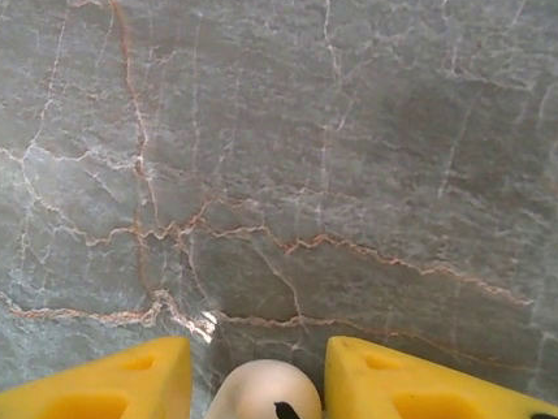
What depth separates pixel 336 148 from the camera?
91 millimetres

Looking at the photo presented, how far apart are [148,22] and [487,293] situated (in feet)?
0.264

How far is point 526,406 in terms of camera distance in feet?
0.225

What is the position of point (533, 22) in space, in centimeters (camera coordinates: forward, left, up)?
(7.9, -4.0, 2.9)

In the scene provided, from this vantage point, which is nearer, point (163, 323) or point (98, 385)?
point (98, 385)

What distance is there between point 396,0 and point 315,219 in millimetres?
41

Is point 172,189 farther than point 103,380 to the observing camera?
Yes

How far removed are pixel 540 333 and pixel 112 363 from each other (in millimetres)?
68

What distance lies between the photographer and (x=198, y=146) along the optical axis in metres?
0.099

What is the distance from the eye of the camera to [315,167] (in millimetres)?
93

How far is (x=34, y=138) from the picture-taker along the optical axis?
11.1 cm

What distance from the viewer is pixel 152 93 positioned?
101 mm

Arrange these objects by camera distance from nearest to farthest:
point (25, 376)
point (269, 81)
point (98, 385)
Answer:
point (98, 385), point (269, 81), point (25, 376)

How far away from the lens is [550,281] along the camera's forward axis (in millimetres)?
84

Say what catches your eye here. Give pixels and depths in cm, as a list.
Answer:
- white earbud [276, 415]: 9.1 cm

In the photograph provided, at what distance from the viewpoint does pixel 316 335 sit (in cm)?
9.7

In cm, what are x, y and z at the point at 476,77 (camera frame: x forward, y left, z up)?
(8.2, -3.2, 2.2)
